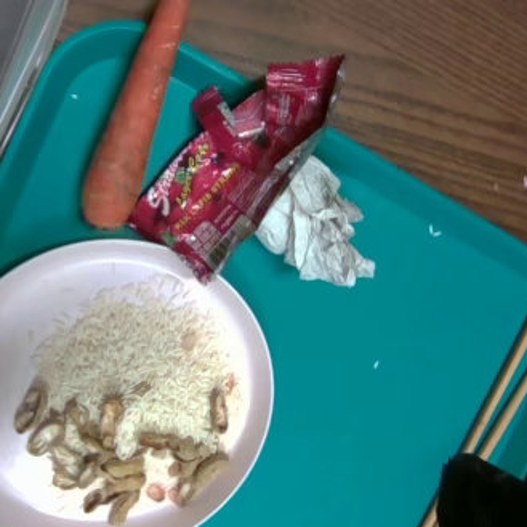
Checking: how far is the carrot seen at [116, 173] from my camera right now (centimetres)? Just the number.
26
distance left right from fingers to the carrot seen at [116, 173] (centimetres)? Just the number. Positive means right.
-4
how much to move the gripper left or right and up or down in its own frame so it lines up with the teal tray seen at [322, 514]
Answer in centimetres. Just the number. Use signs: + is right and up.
(9, -23)
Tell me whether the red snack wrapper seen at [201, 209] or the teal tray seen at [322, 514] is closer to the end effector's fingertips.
red snack wrapper
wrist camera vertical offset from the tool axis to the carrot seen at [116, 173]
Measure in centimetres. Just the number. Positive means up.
1
